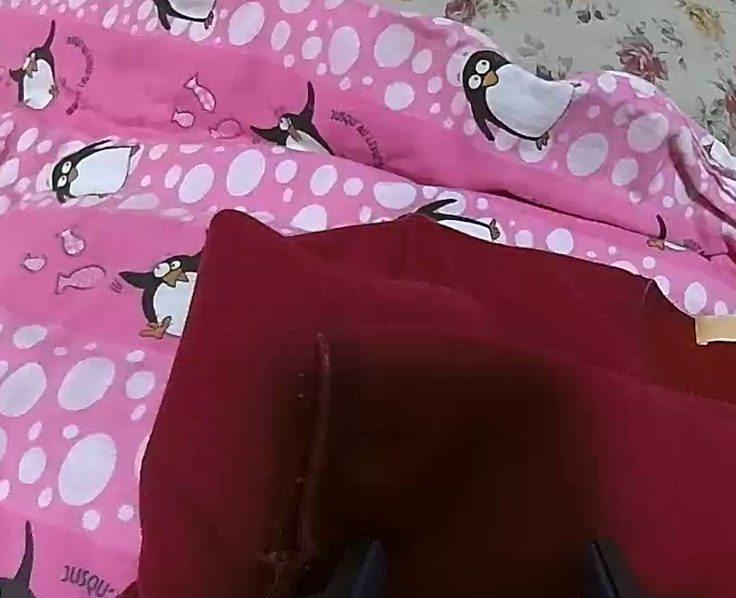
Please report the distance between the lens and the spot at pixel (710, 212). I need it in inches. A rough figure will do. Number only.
10
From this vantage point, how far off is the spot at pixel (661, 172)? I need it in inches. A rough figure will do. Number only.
10
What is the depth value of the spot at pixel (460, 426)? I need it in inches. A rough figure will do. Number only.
5
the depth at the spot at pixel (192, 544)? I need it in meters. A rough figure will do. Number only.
0.11
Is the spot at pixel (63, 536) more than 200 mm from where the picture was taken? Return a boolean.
False
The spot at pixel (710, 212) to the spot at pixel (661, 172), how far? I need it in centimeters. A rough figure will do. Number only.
4
